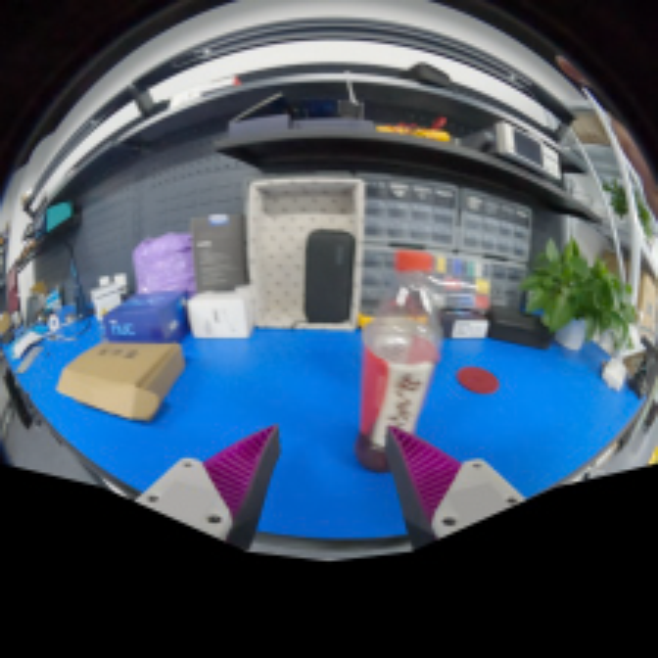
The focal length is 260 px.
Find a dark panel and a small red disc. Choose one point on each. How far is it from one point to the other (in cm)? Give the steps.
Dark panel: pixel (309, 254), depth ≈ 54.4 cm
Small red disc: pixel (483, 377), depth ≈ 41.6 cm
Difference across the image ≈ 41.9 cm
Depth difference = 54.4 − 41.6 = 12.8 cm
Distance = √(difference across the image² + depth difference²) = √(41.9² + 12.8²) = 43.8 cm
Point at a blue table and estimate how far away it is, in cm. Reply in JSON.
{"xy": [265, 398], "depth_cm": 37.6}
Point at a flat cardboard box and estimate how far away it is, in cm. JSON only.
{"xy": [121, 377], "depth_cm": 28.0}
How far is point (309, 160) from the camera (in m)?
0.665
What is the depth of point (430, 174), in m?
0.667
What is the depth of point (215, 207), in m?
0.731
